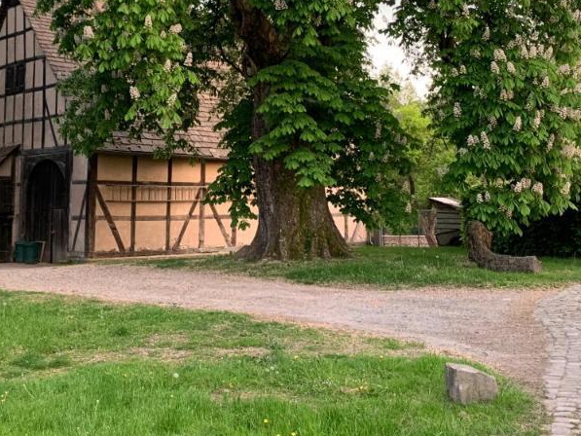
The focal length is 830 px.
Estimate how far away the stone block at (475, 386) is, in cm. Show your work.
Endpoints: (445, 384), (498, 384)
True size ≈ 36.8 cm
Size in the image = 498 - 445 = 53 px
Depth = focal length · true size / size in the image = 830 · 36.8 / 53 = 576.3 cm
